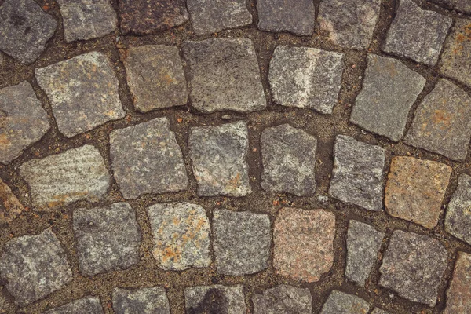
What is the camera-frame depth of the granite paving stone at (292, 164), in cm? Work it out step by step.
Opposite edges: (287, 123), (287, 193)
Actual span across the line of sight: about 9.5 cm
Apparent span = 193 - 123 = 70 px
Focal length: about 670 px
Depth = focal length * actual span / apparent span = 670 * 9.5 / 70 = 90.9 cm
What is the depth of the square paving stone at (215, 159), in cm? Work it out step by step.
Opposite edges: (219, 125), (219, 195)
Actual span across the line of sight: about 9.6 cm
Apparent span = 195 - 125 = 70 px
Depth = focal length * actual span / apparent span = 670 * 9.6 / 70 = 91.9 cm
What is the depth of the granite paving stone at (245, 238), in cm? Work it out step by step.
Opposite edges: (241, 211), (241, 275)
Actual span across the line of sight: about 8.6 cm
Apparent span = 275 - 211 = 64 px
Depth = focal length * actual span / apparent span = 670 * 8.6 / 64 = 90.0 cm
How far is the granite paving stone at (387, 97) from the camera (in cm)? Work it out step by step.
Opposite edges: (398, 60), (369, 131)
Actual span across the line of sight: about 11.0 cm
Apparent span = sqrt((398 - 369)^2 + (131 - 60)^2) = 77 px
Depth = focal length * actual span / apparent span = 670 * 11.0 / 77 = 95.7 cm
